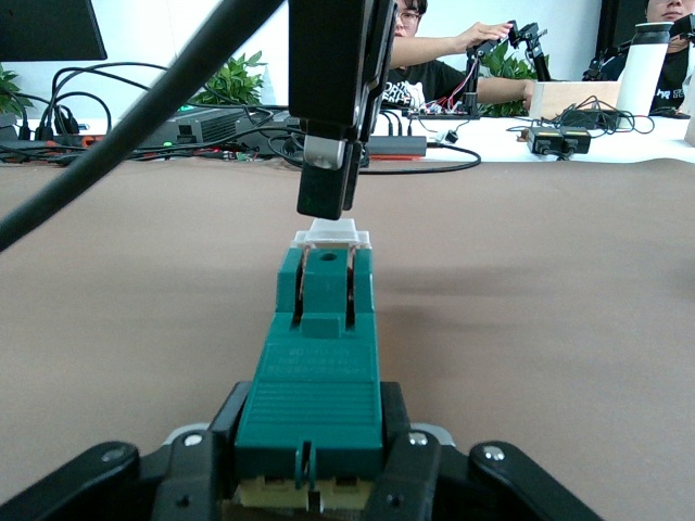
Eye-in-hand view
straight-line distance the load switch at (320, 369) to the small white block at (332, 232): 8.6 centimetres
farthest of the small white block at (332, 232) and the load switch at (320, 369): the small white block
point (563, 344)–point (604, 281) distance: 8.9 centimetres
